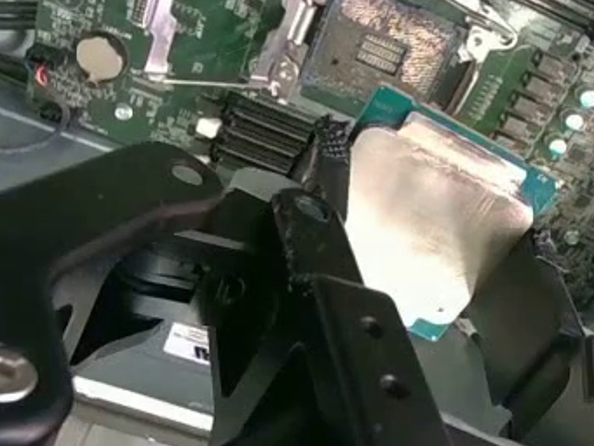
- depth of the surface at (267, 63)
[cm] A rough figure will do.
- 31 cm.
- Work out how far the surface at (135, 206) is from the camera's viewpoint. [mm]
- It's roughly 95 mm from the lens.
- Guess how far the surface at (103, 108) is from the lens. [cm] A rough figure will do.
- 34 cm, roughly.
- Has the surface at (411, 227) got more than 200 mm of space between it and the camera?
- No.
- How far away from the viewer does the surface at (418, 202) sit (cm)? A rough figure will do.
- It's 14 cm away.
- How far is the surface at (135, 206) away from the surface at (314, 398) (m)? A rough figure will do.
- Around 0.04 m.
